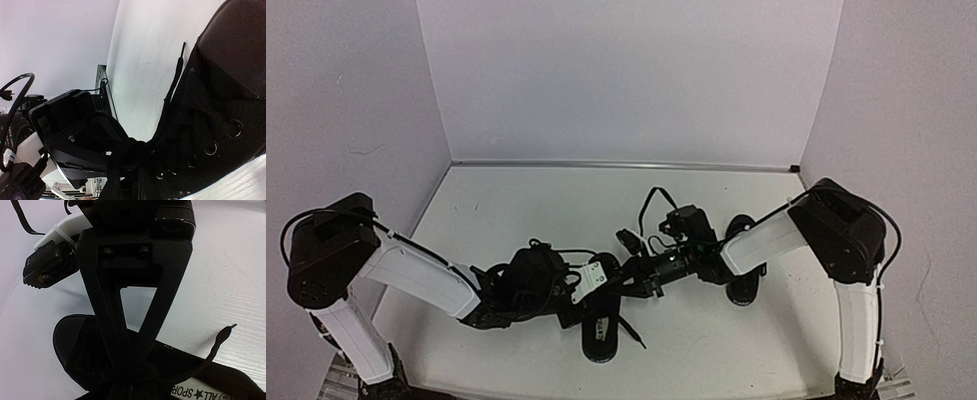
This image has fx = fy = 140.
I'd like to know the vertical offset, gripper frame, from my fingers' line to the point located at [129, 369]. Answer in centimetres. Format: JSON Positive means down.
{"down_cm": -1.5}
